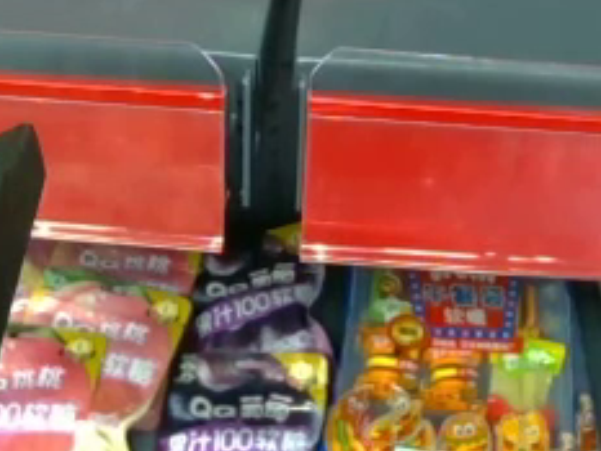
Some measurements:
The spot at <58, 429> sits 0.509 m from the camera.
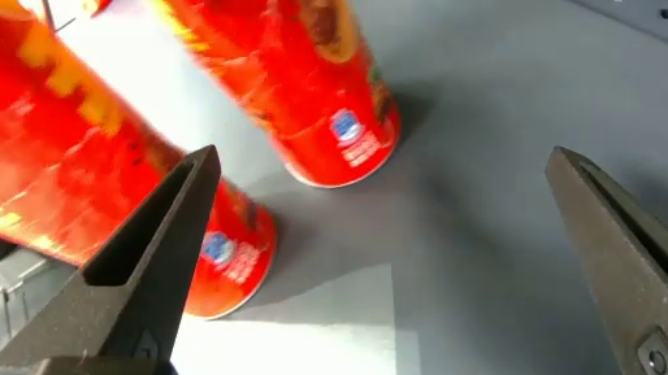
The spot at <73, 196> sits 0.126 m from the camera.
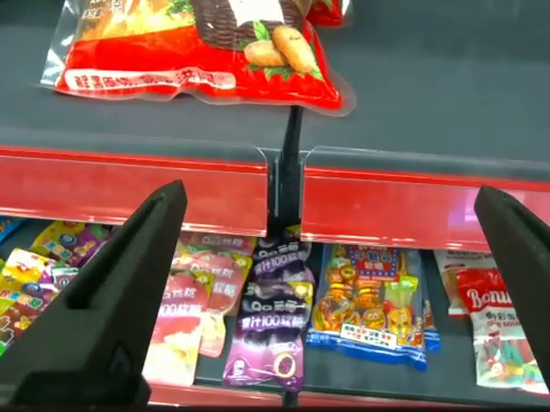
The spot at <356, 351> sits 0.483 m from the camera.
